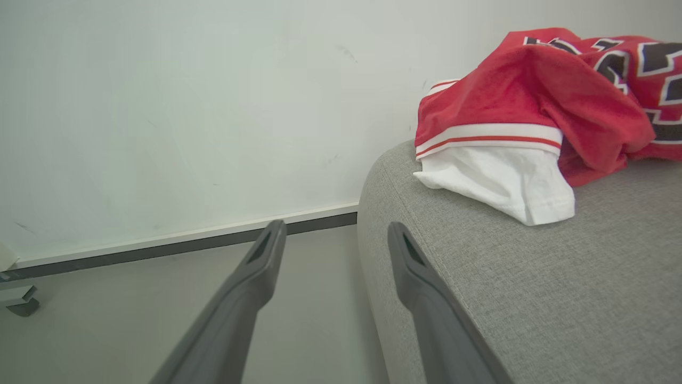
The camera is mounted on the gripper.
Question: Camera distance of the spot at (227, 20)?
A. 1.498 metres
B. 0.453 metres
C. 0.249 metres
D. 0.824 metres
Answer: B

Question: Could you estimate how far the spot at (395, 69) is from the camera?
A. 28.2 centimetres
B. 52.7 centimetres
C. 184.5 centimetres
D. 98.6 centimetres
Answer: B

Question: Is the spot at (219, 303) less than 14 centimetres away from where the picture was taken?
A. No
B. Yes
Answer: B

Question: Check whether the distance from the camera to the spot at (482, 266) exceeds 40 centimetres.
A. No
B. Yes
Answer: A

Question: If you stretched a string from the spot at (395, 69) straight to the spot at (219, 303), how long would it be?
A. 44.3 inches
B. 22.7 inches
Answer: B

